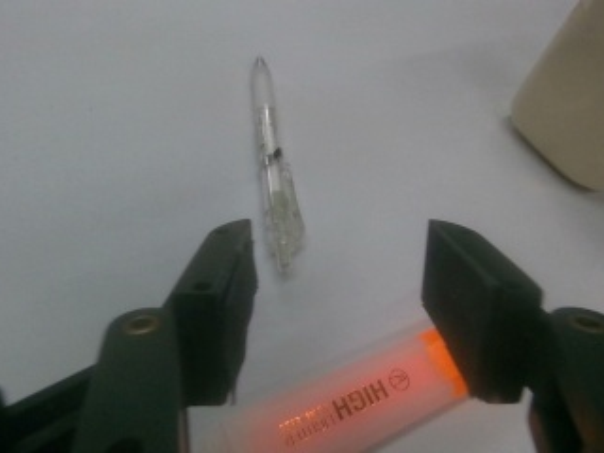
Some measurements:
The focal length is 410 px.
A string stretched from the surface at (306, 293) to the surface at (127, 150) would measure 11.0 centimeters.
The distance between the lens and the surface at (308, 246) is 18.0 centimeters.
The camera sees the surface at (306, 293) at a depth of 16.7 centimeters.
The surface at (567, 261) lies at roughly 20.4 centimeters from the camera.
A straight line from the surface at (87, 318) to the surface at (308, 246) would be 9.0 centimeters long.
The depth of the surface at (529, 27) is 36.4 centimeters.
Straight-line distance, the surface at (529, 27) to the surface at (567, 261): 26.3 centimeters.
